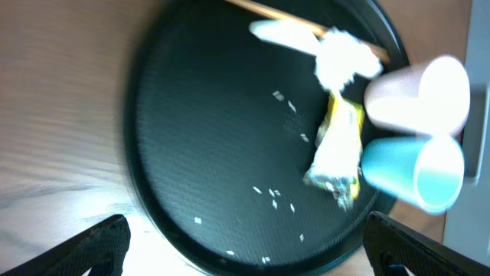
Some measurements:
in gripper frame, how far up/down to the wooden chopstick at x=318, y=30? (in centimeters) 5.9 centimeters up.
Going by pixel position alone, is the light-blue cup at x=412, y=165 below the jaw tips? No.
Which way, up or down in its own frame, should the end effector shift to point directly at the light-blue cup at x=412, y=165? Down.
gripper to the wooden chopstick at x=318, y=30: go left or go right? Right.
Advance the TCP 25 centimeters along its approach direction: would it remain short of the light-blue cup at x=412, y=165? No.
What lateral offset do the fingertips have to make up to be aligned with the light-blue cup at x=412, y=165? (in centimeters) 17.1 centimeters to the right.
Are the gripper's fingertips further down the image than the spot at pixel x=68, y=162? Yes.
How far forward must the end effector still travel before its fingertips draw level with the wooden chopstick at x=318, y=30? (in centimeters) Around 23.9 centimeters.
